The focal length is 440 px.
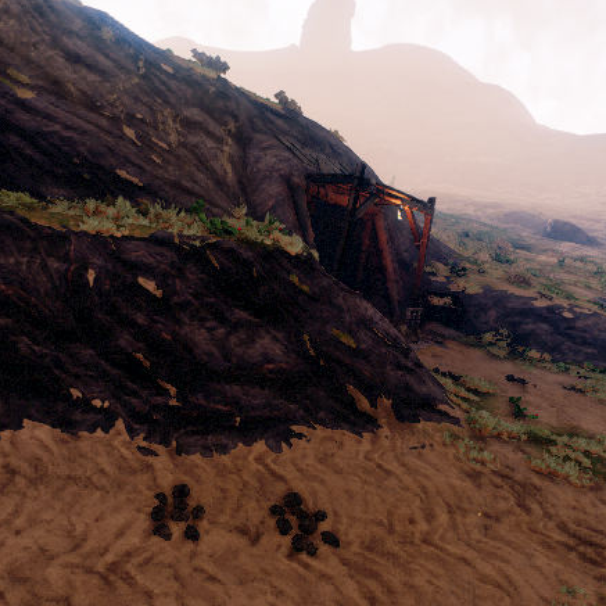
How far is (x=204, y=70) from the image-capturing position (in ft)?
49.7

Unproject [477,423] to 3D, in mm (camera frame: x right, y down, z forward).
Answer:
(2877, 1996, 7023)

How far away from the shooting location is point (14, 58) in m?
10.8

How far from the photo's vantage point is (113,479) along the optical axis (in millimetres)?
4038

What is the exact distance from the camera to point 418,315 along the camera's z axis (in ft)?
49.0

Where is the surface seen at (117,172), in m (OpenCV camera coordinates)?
(-3.70, -2.56, 9.33)

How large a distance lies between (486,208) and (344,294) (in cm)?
6973

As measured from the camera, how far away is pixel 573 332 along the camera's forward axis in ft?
52.8

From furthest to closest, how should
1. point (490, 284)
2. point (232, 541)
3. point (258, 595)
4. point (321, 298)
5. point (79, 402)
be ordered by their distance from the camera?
point (490, 284) → point (321, 298) → point (79, 402) → point (232, 541) → point (258, 595)

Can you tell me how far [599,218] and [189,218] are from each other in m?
81.0

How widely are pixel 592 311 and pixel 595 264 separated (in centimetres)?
2511

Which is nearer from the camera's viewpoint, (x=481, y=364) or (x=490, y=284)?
(x=481, y=364)

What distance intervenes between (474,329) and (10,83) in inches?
606

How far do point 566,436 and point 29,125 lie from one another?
11.5 m

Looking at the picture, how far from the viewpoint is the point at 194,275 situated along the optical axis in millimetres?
6682

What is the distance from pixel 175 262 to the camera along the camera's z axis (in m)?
6.66

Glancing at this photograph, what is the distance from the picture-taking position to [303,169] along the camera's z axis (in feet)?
49.4

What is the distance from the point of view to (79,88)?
37.7 feet

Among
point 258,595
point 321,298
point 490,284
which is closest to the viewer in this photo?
point 258,595

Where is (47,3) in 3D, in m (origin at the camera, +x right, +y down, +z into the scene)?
(-6.52, -7.61, 12.41)

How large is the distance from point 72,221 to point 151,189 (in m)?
3.43

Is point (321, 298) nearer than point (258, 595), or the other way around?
point (258, 595)

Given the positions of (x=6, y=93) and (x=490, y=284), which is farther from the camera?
(x=490, y=284)
